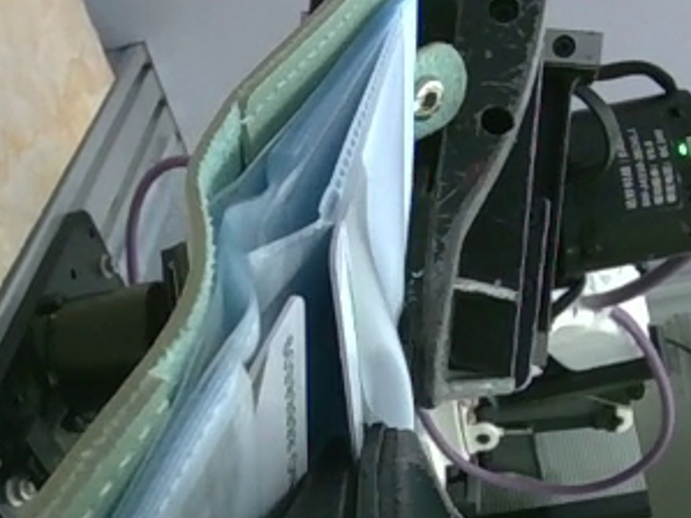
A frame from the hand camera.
[request] How far is it from point (440, 195) over to point (634, 21), in mm? Just the number.
[reply] 555
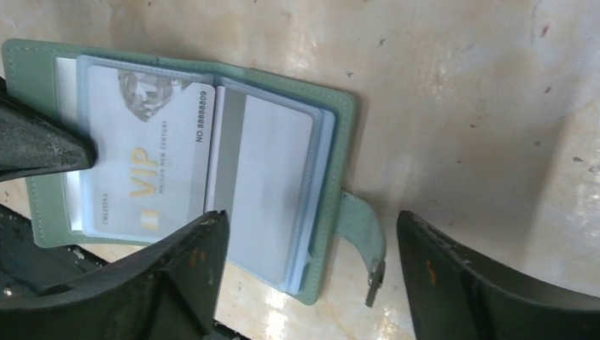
[request] How far is it from point (410, 246) over to point (8, 148), in mm? Just the number.
[reply] 169
